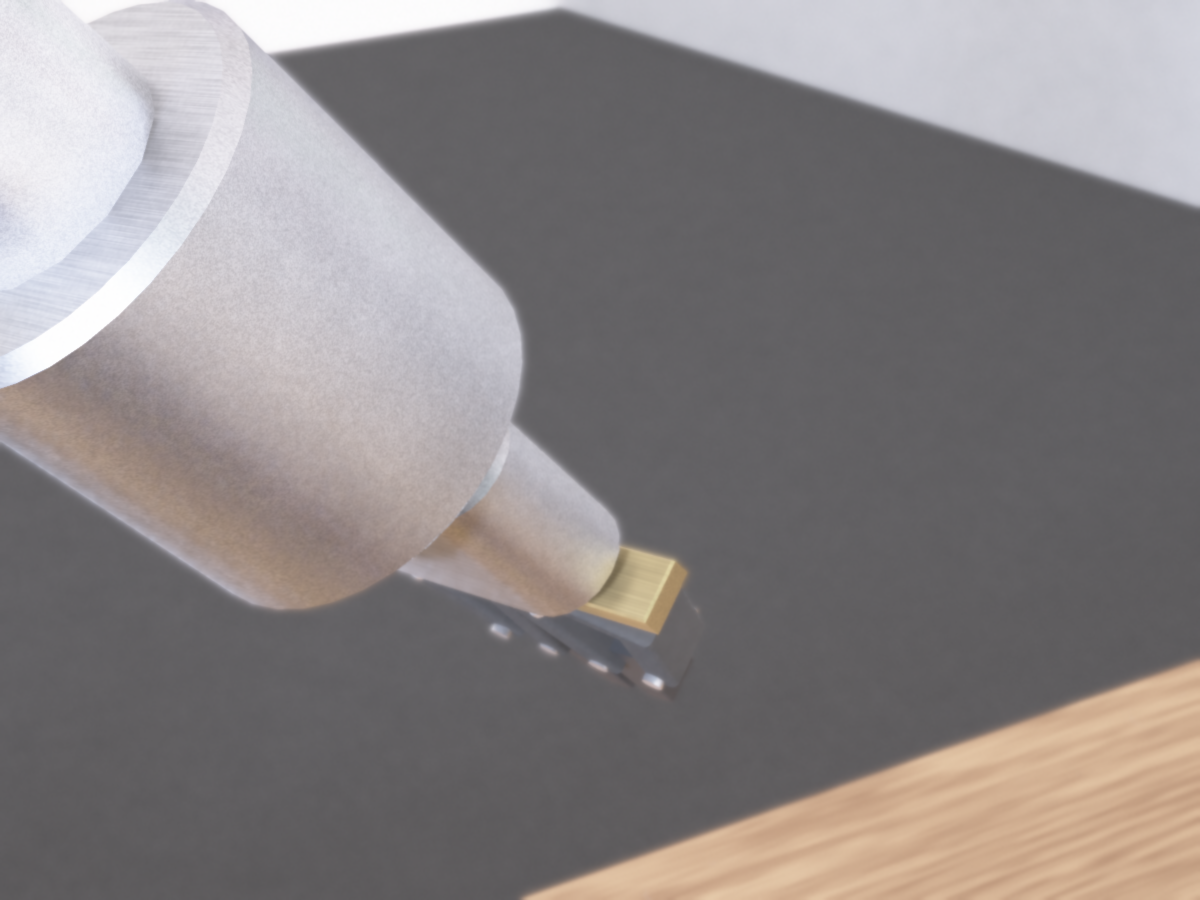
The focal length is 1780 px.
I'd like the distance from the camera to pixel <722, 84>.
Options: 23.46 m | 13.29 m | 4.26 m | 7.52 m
4.26 m

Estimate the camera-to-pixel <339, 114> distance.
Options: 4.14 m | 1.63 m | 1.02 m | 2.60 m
4.14 m

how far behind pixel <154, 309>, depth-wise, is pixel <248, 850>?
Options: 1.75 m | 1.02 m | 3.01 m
1.75 m

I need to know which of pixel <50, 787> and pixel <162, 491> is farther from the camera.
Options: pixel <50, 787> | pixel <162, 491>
pixel <50, 787>

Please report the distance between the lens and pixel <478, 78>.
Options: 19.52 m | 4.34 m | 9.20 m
4.34 m

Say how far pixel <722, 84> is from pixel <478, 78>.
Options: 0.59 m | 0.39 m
0.59 m

